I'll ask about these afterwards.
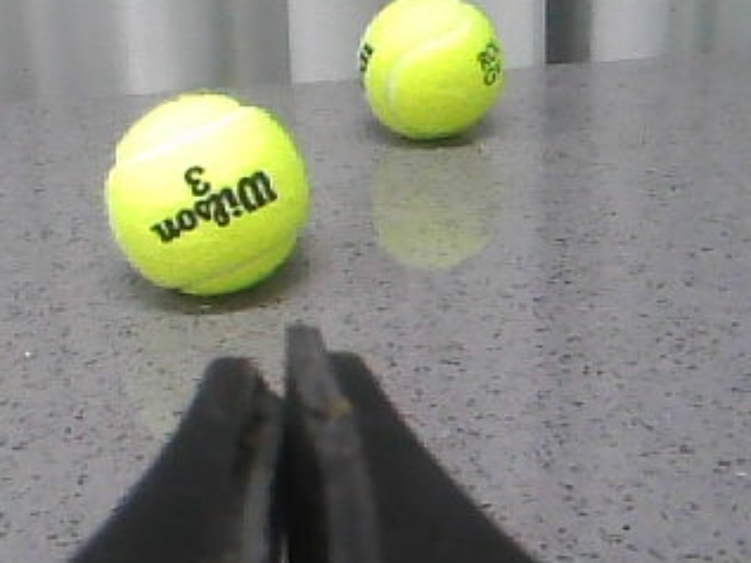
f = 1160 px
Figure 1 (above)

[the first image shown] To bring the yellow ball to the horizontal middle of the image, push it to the right.
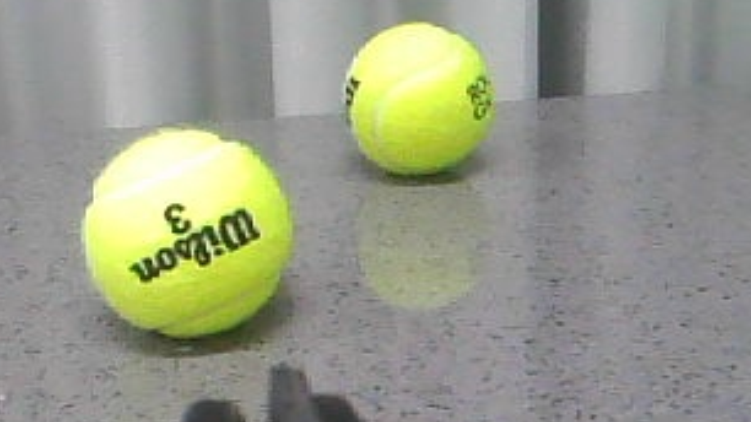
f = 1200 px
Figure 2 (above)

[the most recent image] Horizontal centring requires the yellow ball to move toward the right.
